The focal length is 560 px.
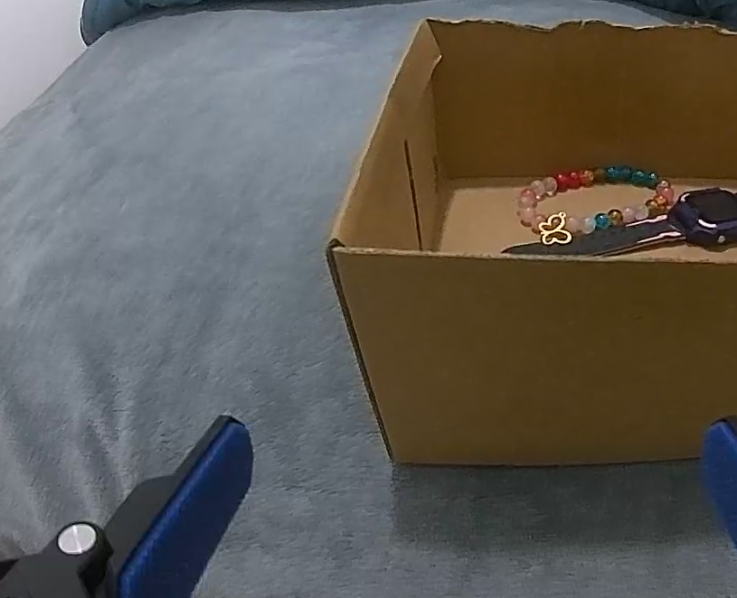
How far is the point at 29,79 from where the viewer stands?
1.385 metres

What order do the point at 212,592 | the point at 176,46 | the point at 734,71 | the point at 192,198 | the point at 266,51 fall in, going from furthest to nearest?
the point at 176,46, the point at 266,51, the point at 192,198, the point at 734,71, the point at 212,592

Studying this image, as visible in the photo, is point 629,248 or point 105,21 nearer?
point 629,248

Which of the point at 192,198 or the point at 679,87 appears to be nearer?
the point at 679,87

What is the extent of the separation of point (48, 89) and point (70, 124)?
0.785 feet

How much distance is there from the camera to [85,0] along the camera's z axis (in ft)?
2.905

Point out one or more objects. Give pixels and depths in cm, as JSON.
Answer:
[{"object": "small gold butterfly charm", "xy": [554, 230], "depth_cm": 29.8}, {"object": "grey-blue plush bed cover", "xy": [126, 280], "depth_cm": 33.7}, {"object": "box", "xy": [696, 350], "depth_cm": 14.2}, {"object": "dark purple smartwatch", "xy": [719, 221], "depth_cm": 26.6}]

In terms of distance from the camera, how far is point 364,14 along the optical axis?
67.3 cm

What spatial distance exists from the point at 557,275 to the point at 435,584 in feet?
0.435

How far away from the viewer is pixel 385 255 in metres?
0.142

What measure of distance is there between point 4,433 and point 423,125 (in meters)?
0.293

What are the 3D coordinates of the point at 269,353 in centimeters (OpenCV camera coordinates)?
(-5.0, 2.8, 27.8)

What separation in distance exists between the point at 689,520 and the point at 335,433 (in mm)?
153

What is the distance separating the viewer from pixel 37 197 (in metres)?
0.445

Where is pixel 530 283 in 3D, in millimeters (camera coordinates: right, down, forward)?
(41, -4, 137)

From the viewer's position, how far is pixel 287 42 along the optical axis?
628 mm

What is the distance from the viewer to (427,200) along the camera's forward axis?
0.967ft

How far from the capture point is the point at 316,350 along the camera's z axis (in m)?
0.275
